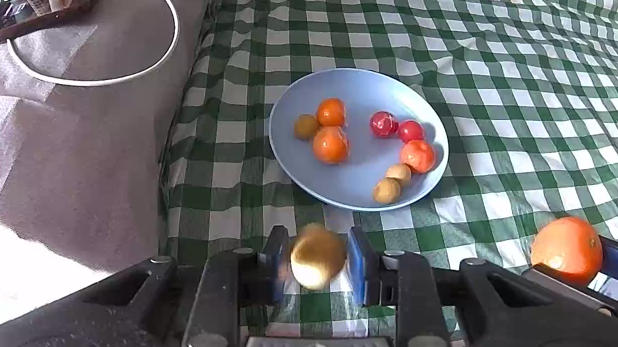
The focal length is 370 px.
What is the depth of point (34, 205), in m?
0.181
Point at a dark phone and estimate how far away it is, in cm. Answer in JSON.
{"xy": [47, 6], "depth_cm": 24.9}
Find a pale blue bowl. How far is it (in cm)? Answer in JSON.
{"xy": [345, 185], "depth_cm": 36.2}
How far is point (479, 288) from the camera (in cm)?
7.9
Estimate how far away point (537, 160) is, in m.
0.410
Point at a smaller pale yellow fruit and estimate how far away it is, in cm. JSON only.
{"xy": [386, 189], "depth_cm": 34.4}
